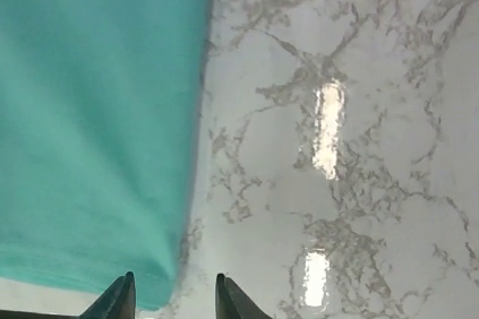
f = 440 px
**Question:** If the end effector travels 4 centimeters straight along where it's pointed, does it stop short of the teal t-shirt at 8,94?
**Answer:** yes

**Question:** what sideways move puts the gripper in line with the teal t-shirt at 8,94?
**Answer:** Should be 7.4 centimeters left.

